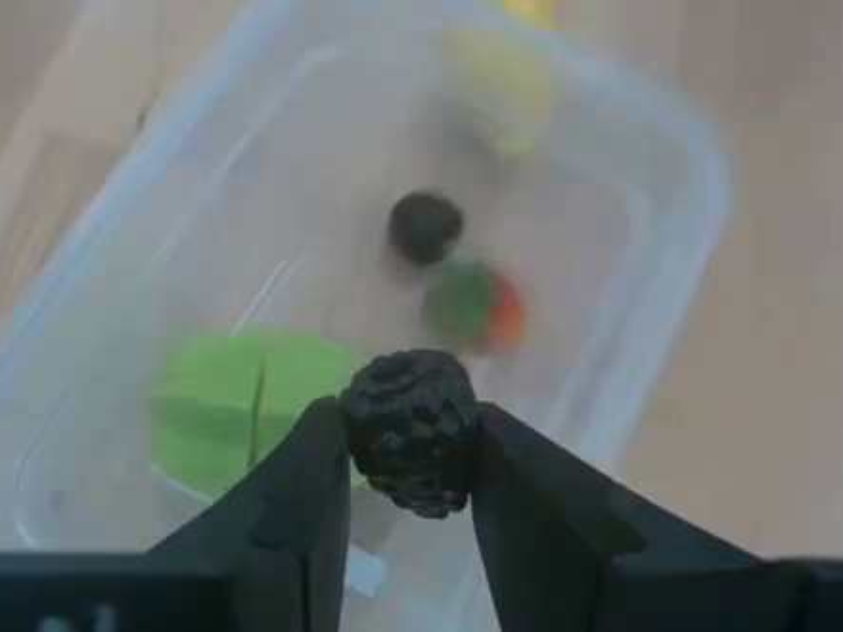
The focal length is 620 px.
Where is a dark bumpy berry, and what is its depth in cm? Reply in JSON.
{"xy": [410, 416], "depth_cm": 9.5}
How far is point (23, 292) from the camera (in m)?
0.219
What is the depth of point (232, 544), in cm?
6.2
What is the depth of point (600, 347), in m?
0.215
